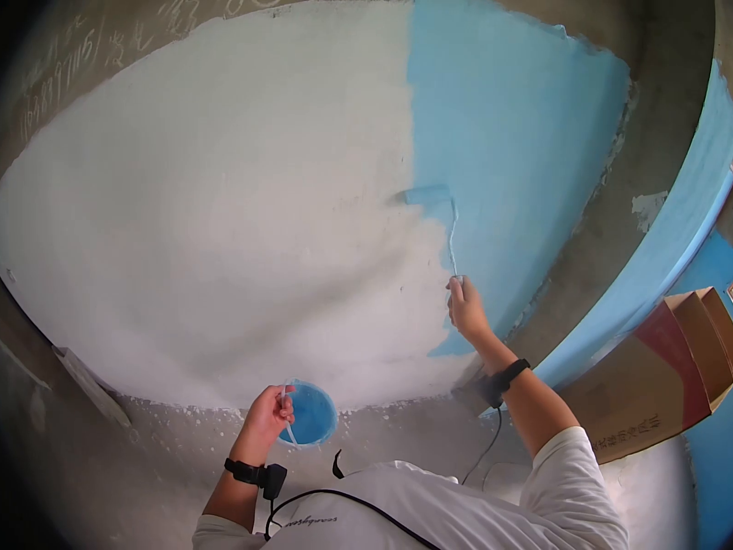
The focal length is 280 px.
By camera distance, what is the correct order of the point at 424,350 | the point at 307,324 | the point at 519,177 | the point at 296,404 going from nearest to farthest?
the point at 519,177
the point at 296,404
the point at 307,324
the point at 424,350

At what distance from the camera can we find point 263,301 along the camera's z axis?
71.8 centimetres

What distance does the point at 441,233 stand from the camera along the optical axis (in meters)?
0.62

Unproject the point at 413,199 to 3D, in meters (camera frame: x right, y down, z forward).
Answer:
(0.094, -0.154, 0.556)

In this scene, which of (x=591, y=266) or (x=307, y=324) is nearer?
(x=591, y=266)

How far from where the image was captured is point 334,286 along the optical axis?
0.72 m

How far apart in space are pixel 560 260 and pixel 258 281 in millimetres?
875

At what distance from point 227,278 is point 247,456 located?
0.40m

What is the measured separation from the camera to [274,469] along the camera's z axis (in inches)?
15.12

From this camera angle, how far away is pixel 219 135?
40.2 cm

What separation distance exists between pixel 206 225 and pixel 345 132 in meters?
0.33

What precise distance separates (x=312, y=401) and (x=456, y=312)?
0.43 m

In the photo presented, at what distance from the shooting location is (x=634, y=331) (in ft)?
2.98

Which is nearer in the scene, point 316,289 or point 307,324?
point 316,289

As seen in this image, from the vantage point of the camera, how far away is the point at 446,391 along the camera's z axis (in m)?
1.51

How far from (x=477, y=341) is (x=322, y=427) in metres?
0.47

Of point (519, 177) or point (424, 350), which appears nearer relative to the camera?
point (519, 177)

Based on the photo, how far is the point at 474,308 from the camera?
48.3 cm

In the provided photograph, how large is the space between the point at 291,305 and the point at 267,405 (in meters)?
0.34

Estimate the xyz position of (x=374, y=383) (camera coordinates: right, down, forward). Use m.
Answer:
(0.030, 0.508, 1.259)

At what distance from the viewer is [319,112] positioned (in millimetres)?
401

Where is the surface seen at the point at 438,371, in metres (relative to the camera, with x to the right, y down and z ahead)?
(0.332, 0.457, 1.247)

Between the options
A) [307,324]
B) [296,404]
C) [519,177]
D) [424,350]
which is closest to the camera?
[519,177]
